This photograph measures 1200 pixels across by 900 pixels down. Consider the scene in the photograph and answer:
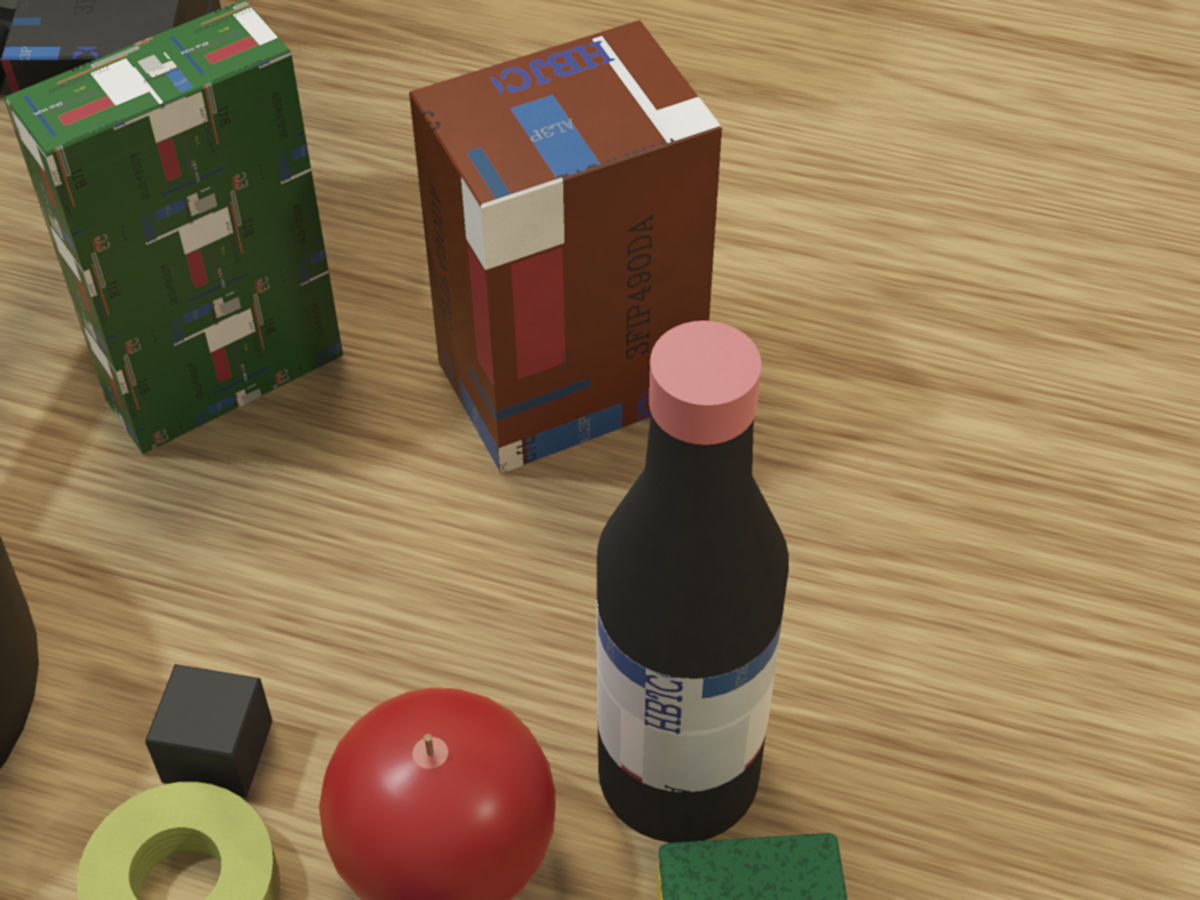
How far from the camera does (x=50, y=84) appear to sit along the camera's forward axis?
65.7cm

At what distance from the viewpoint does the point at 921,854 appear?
65.8 cm

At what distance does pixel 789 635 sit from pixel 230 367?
257 millimetres

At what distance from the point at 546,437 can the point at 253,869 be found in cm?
21.8

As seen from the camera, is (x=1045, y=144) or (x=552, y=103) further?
(x=1045, y=144)

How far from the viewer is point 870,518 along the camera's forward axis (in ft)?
2.46

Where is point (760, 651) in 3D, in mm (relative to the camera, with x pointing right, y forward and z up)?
(50, 574, -63)

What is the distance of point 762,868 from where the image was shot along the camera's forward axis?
61.3 centimetres

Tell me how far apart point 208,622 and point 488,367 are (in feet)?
0.49

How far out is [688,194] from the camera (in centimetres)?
68.6

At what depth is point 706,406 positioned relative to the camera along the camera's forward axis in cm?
48.8

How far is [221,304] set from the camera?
2.417 feet

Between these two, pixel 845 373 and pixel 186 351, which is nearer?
pixel 186 351

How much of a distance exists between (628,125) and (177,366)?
0.708 ft

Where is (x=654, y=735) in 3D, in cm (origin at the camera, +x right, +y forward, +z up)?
(1.8, 60.2, -9.4)

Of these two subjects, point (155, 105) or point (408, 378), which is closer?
point (155, 105)

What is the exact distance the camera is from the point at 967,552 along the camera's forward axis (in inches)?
29.09
